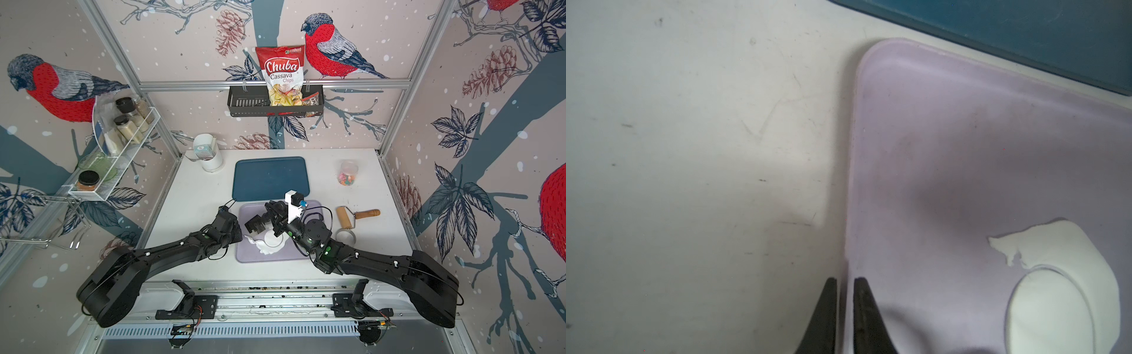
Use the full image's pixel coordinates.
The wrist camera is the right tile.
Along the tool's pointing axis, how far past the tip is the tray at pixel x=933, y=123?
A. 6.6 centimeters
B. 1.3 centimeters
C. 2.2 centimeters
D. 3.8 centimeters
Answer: A
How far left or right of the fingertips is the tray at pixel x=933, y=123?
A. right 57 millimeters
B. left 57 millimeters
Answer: A
